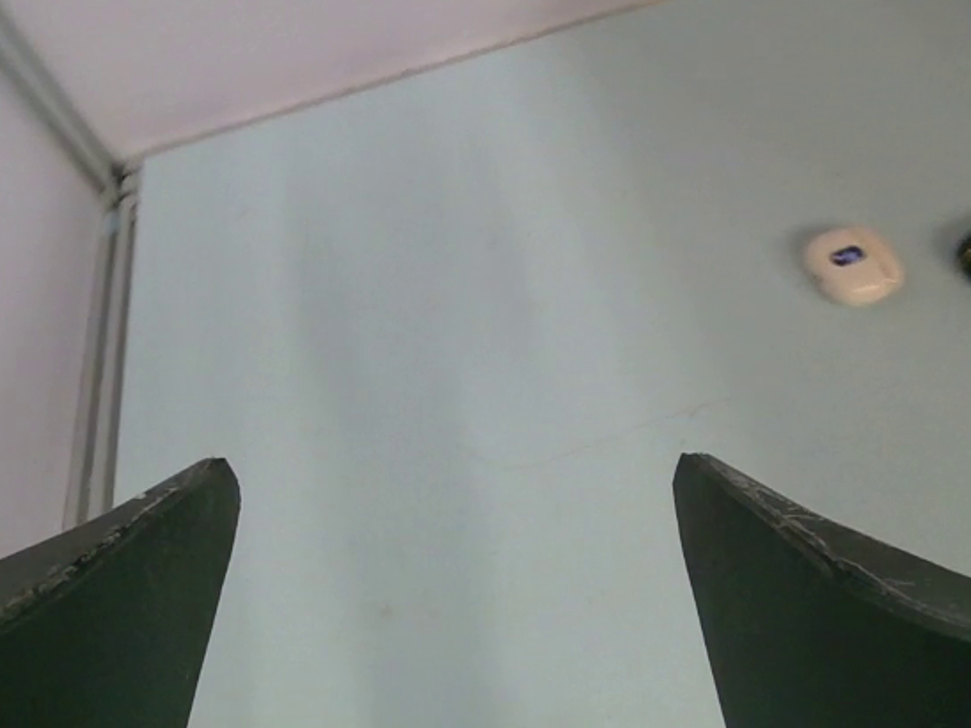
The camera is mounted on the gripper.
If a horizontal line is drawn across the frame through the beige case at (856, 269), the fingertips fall below it.
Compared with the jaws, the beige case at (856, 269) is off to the right.
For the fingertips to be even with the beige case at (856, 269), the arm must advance 10.2 inches.
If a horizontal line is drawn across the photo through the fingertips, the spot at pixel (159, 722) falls below it.
